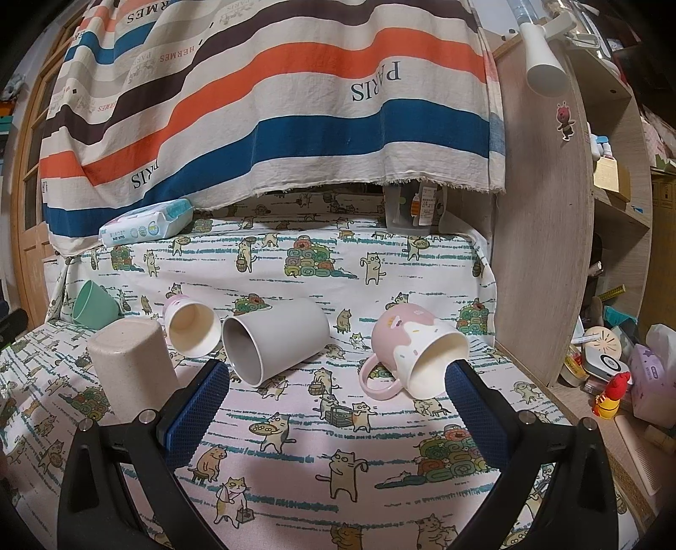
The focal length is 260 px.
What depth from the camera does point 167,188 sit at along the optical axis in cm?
43.2

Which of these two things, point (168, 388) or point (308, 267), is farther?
point (308, 267)

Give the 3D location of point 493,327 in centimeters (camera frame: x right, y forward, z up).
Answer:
(25.6, 37.1, -6.9)

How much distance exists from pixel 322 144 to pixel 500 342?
1.343ft

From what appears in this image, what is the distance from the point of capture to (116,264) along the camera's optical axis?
1.266 ft

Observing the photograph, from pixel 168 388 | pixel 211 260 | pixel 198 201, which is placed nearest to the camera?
pixel 168 388

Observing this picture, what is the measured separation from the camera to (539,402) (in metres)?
0.208

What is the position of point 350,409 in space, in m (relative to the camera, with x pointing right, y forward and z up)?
(0.013, 0.241, -0.124)

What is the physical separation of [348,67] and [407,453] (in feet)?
1.694

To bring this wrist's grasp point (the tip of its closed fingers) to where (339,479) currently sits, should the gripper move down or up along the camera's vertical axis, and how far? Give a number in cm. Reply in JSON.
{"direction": "down", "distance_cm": 11.0}

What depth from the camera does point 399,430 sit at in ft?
0.683

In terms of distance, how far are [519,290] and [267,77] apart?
48.8cm

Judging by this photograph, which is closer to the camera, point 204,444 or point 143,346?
point 143,346

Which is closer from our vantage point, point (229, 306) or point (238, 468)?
point (238, 468)

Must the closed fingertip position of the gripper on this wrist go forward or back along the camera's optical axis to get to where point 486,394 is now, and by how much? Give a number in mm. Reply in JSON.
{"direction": "back", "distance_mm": 54}

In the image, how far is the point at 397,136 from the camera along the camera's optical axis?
289 mm

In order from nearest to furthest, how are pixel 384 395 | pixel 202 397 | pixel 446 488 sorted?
pixel 202 397
pixel 446 488
pixel 384 395

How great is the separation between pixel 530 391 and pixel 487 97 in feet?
1.382

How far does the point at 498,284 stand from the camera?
36.6 cm

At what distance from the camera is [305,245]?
38.4 cm

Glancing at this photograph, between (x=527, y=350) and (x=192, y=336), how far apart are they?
1.566 feet

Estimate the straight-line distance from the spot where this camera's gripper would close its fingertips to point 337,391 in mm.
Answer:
160

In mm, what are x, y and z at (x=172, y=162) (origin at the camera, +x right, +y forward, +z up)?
(-332, 401, 246)

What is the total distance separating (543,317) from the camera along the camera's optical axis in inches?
10.06

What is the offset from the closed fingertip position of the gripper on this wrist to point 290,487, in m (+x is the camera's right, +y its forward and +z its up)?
(-0.036, 0.016, -0.111)

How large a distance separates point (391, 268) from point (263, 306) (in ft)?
0.704

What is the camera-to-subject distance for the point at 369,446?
19.2 centimetres
